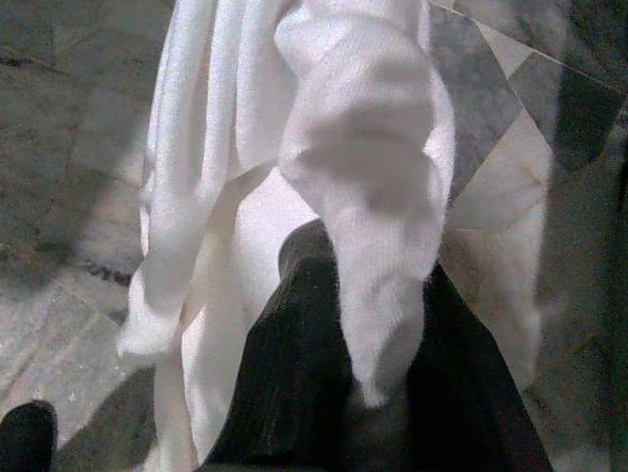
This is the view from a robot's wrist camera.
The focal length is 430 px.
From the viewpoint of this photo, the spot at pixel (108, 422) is 23 in away.
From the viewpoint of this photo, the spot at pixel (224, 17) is 3 in away.
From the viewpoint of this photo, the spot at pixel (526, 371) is 28 in away.
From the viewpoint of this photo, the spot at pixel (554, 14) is 35 in away.
